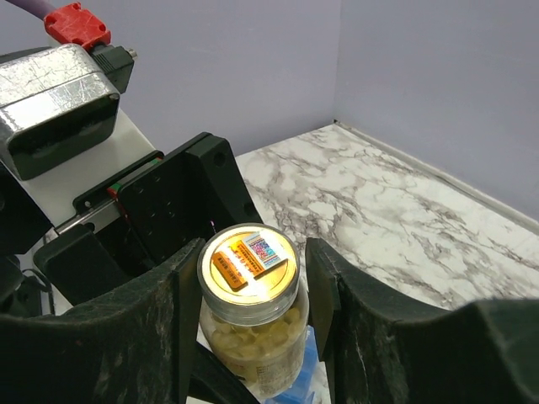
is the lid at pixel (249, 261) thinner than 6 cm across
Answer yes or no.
Yes

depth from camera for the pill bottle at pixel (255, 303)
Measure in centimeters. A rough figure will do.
Depth: 12 cm.

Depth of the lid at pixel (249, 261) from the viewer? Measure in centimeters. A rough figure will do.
It's 13 cm away.

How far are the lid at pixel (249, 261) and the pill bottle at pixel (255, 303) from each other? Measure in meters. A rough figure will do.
I'd say 0.02 m.

